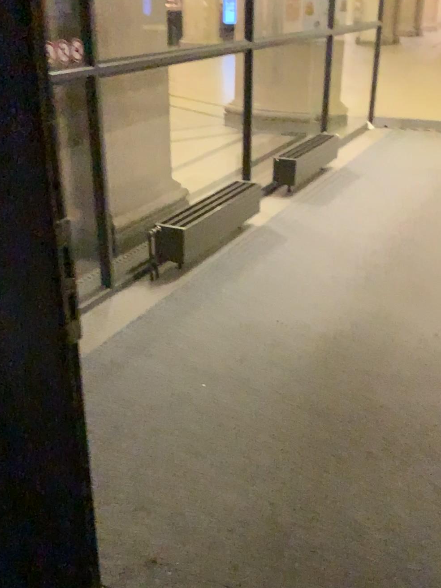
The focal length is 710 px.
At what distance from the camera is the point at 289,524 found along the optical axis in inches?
85.1

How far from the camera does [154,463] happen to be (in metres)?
2.45

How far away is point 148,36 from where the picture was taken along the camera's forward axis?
449 centimetres

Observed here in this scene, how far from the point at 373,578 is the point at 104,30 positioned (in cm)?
350

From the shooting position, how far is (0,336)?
1261 mm

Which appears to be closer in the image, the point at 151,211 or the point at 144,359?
the point at 144,359

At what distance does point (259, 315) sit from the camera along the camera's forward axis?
3.58m

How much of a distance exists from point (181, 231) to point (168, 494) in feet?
7.24

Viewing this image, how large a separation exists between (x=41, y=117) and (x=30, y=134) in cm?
3

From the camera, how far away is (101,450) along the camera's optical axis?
252 cm

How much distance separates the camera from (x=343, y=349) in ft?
10.6

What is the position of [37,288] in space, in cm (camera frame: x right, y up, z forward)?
(-29, 1, 115)

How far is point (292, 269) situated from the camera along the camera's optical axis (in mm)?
4190

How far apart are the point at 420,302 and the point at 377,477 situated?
1567mm

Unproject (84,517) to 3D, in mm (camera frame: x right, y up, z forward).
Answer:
(-262, -430, 1352)

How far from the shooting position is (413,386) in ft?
9.62

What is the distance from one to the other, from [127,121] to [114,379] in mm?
2170

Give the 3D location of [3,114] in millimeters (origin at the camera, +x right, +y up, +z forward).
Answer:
(-321, 265, 1077)

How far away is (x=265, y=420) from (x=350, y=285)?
1452 mm
